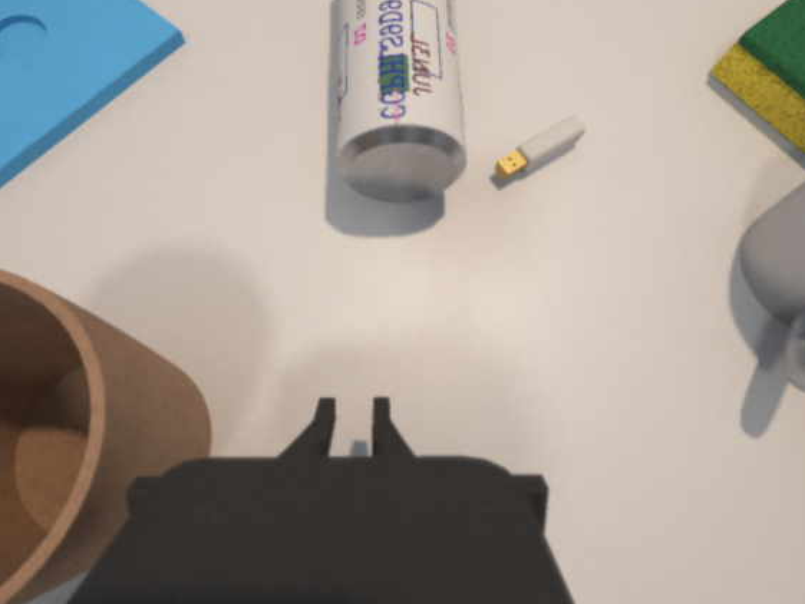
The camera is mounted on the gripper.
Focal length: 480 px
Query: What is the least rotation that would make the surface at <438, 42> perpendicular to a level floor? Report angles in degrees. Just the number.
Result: 57
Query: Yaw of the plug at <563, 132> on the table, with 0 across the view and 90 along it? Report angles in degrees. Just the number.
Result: 34
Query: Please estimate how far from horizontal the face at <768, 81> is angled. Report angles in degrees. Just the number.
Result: 85
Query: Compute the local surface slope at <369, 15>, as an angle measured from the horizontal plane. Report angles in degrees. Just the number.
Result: 30
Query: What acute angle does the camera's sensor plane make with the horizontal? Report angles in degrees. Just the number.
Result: 18
